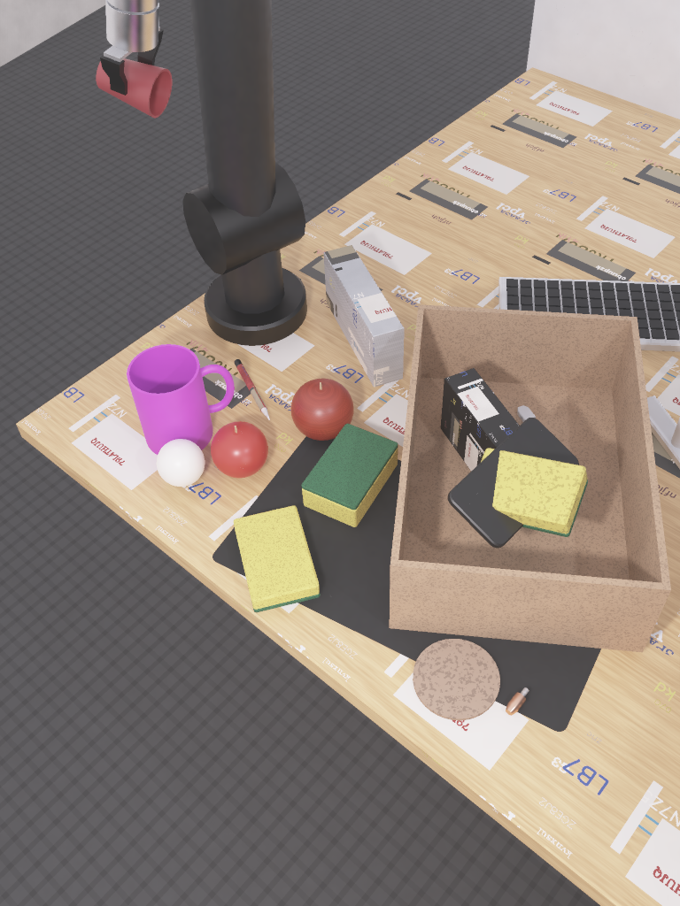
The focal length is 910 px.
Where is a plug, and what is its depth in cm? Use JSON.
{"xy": [516, 702], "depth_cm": 88.5}
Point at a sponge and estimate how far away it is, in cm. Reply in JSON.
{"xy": [538, 491], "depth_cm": 91.3}
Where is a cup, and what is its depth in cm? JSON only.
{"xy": [142, 87], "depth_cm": 124.2}
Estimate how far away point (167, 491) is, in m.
1.085
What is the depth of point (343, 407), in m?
1.085
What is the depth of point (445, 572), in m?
0.862
